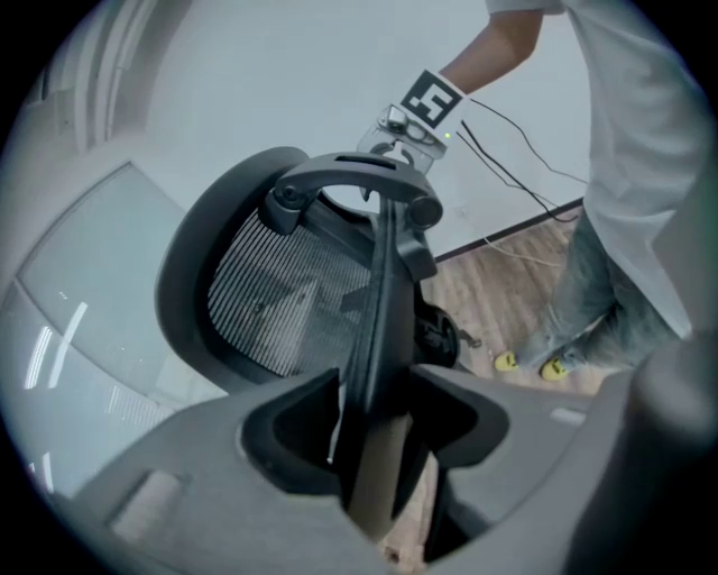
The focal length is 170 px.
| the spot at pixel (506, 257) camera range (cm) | 120 |
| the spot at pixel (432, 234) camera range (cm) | 136 |
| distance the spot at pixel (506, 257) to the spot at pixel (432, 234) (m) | 0.69 |
